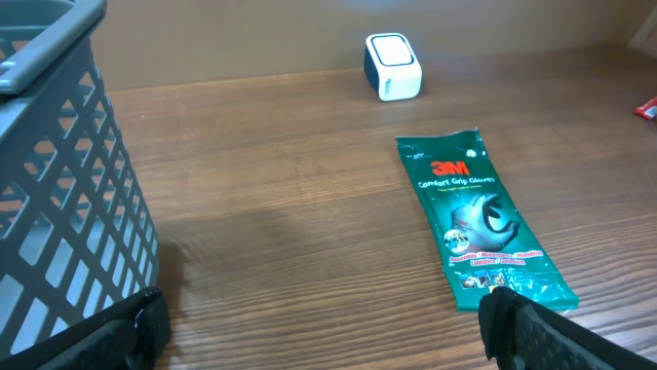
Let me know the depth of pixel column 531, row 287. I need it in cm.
36.7 cm

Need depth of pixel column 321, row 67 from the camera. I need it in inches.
29.2 in

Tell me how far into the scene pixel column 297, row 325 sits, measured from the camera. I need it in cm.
34.6 cm

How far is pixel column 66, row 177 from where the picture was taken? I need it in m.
0.204 m

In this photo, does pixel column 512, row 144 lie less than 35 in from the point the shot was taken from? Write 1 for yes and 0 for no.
1

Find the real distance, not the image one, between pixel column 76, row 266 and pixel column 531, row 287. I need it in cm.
41.8 cm

